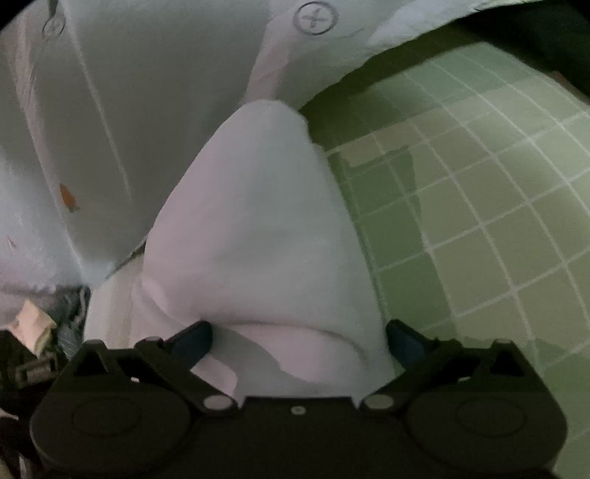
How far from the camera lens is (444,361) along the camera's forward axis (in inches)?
2.84

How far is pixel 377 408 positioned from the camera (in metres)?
0.053

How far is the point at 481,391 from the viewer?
2.04 inches

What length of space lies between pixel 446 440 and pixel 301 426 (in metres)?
0.030

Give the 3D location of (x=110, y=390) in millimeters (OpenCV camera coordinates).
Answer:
(-48, 34, 50)

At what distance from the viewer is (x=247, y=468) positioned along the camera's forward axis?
37 millimetres

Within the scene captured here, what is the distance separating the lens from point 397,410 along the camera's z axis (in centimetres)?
5.2

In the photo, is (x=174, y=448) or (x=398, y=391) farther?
(x=398, y=391)

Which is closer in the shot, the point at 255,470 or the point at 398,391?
the point at 255,470

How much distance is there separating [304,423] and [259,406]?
11 millimetres

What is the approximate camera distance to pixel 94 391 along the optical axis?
48 mm

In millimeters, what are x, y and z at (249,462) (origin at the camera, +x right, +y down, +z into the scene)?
(-9, 37, 38)

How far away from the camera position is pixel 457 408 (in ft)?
0.158

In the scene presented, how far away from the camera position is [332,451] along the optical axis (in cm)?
4.1

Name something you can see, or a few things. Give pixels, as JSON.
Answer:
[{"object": "button", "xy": [315, 18]}]
